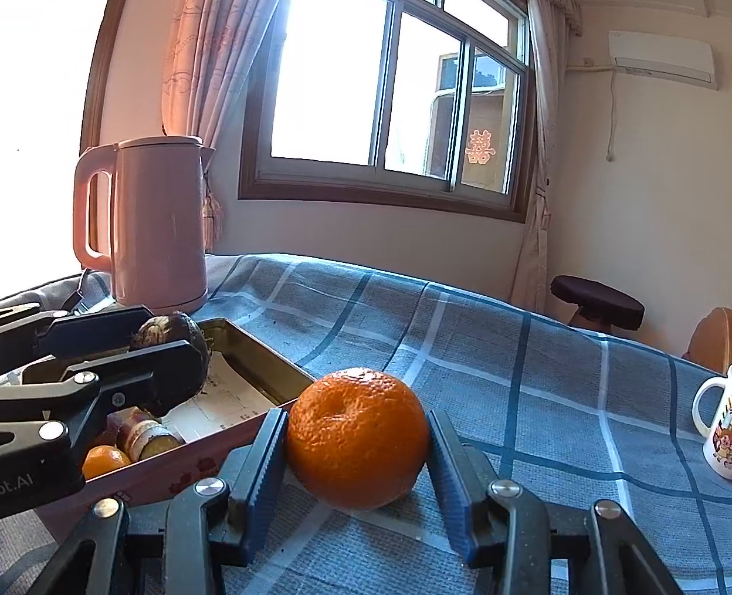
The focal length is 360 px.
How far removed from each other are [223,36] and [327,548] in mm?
1210

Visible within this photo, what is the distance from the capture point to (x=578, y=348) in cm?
35.9

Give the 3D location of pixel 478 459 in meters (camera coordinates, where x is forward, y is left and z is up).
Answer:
(0.087, -0.031, -0.043)

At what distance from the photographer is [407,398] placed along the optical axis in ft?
0.347

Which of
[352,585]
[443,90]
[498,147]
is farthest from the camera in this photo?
[498,147]

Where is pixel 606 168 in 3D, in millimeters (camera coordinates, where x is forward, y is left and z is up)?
(1936, -1633, 909)

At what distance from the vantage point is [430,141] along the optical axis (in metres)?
1.721

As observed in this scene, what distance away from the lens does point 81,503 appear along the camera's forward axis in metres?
0.113

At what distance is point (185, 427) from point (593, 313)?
2.012 m

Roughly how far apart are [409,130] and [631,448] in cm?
166.1

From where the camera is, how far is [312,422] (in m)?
0.101

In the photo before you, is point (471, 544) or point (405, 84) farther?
point (405, 84)

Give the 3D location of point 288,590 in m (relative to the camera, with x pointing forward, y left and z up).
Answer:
(0.130, 0.037, -0.142)

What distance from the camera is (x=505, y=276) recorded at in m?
2.292

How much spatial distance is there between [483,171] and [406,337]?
6.522ft

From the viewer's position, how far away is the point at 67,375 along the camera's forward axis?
84mm

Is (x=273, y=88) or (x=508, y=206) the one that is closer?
(x=273, y=88)

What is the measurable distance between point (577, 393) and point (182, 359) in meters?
0.372

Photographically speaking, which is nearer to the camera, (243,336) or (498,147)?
(243,336)

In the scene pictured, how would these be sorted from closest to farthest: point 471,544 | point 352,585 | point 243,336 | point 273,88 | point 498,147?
point 471,544 → point 352,585 → point 243,336 → point 273,88 → point 498,147

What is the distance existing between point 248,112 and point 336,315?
97.7 cm

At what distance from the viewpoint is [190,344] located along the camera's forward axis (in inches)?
4.81

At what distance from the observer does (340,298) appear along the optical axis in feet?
1.467
